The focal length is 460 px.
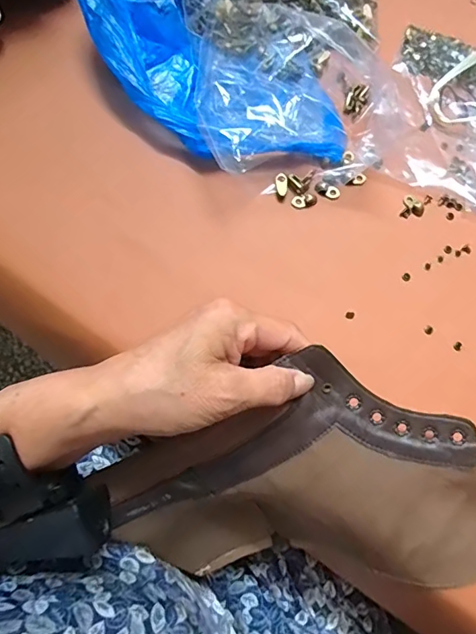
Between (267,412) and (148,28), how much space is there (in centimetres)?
29.0

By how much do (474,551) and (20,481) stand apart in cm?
25.1

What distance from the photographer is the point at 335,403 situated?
269 mm

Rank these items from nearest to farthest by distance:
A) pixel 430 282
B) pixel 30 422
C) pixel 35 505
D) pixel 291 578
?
pixel 30 422 < pixel 35 505 < pixel 430 282 < pixel 291 578

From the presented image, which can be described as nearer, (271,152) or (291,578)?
(271,152)

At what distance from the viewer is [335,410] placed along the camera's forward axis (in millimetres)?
269

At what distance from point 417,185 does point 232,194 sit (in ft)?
0.458

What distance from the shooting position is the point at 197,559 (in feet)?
1.194

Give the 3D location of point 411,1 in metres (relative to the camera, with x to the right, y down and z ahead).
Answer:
(0.156, -0.283, 0.385)

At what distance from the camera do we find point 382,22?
37.2 cm

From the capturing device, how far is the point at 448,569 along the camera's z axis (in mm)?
269

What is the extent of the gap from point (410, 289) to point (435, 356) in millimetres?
49

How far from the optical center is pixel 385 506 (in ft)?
0.882

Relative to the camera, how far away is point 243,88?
0.349m

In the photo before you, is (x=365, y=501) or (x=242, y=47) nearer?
(x=365, y=501)

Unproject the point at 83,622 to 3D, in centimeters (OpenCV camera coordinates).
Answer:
(-7.9, 15.8, 25.5)

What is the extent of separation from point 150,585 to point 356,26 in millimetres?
445

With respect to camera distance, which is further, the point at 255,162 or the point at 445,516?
the point at 255,162

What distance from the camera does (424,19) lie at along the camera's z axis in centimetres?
38.1

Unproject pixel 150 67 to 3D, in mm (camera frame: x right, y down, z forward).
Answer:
(-65, -188, 335)

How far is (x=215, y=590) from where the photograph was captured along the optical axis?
404mm

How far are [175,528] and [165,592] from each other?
0.039m

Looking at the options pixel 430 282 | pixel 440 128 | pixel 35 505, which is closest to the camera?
pixel 35 505
